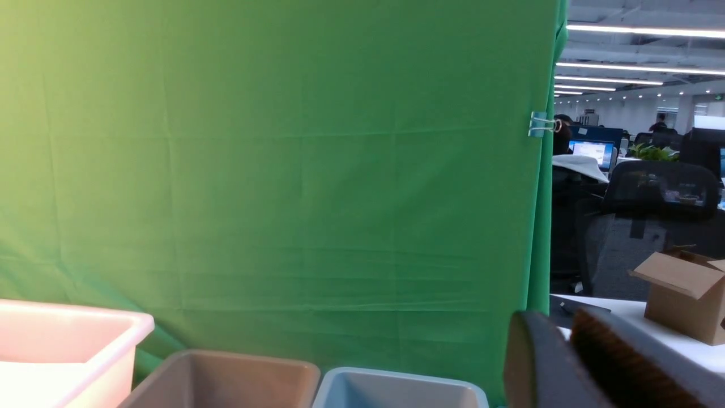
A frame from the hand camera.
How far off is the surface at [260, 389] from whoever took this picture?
roughly 76.4 centimeters

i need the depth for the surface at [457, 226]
roughly 70.6 centimeters

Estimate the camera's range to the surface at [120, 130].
roughly 71.8 centimeters

